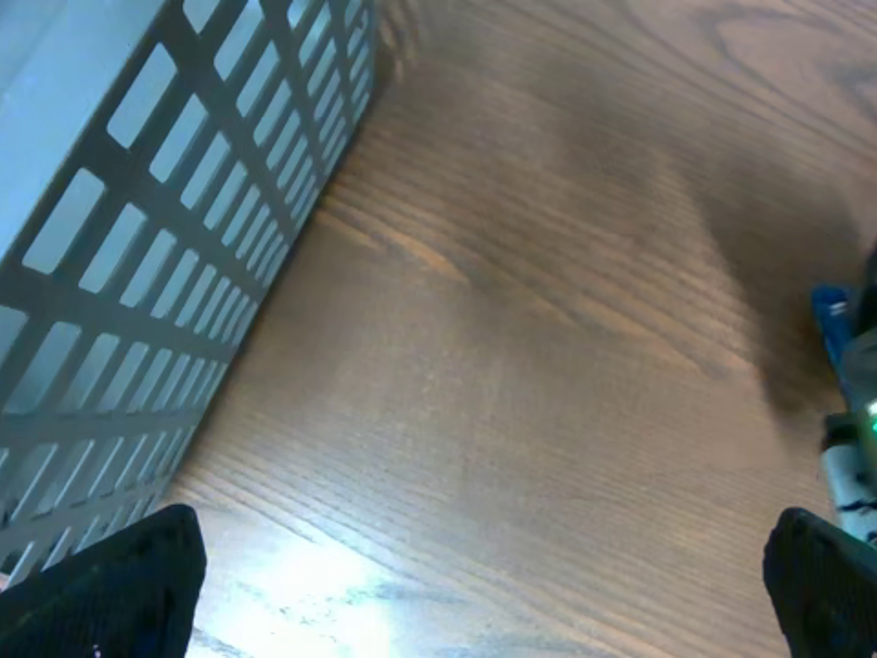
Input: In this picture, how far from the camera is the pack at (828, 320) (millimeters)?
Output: Approximately 372 mm.
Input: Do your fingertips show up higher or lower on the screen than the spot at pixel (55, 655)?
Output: Higher.
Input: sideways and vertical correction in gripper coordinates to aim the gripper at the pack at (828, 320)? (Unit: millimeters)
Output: Right: 219 mm, down: 86 mm.
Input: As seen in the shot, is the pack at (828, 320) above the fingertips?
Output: Yes.
